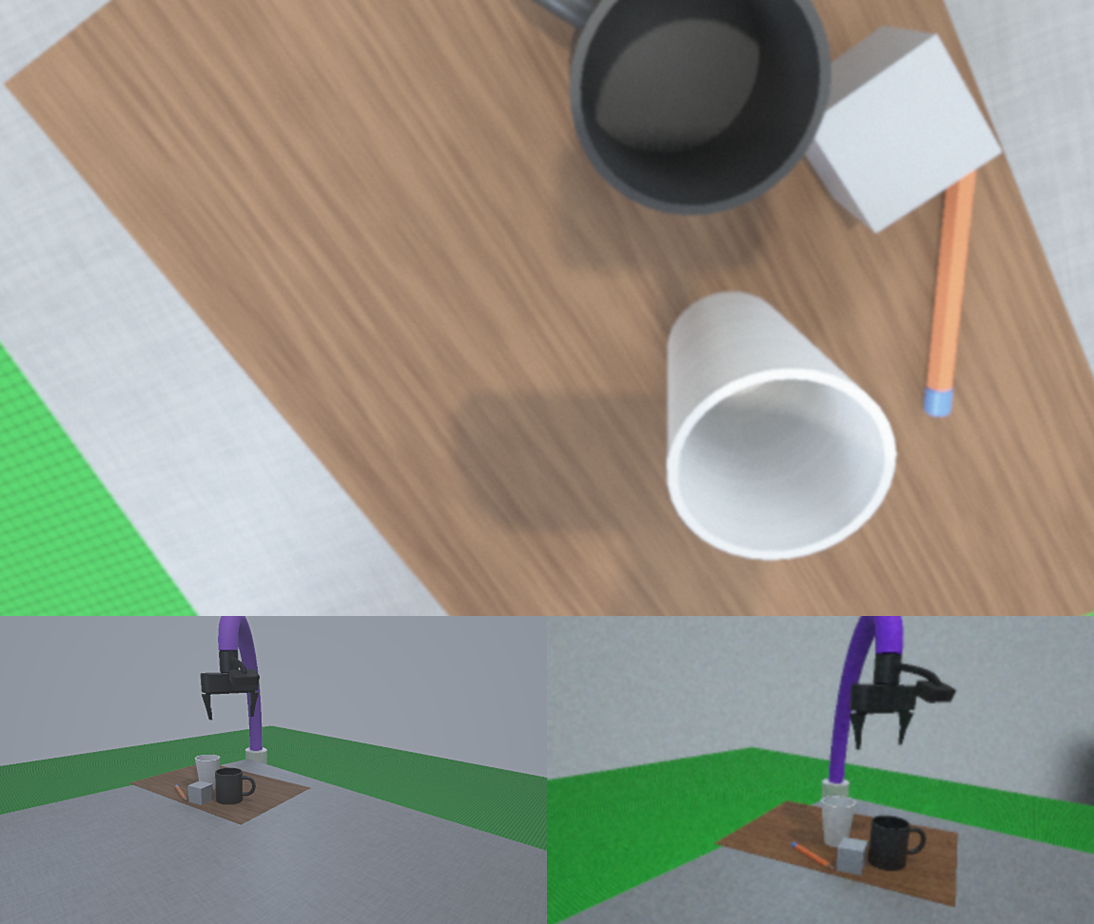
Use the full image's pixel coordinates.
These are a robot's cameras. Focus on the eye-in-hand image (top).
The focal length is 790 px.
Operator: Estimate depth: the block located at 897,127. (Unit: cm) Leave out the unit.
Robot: 25.8
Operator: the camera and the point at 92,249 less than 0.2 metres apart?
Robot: no
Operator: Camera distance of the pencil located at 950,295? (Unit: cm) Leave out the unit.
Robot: 31.8
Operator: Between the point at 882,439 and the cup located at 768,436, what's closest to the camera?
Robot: point at 882,439
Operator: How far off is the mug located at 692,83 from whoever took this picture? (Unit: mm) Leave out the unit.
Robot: 295
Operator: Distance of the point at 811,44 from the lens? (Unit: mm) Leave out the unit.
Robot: 221
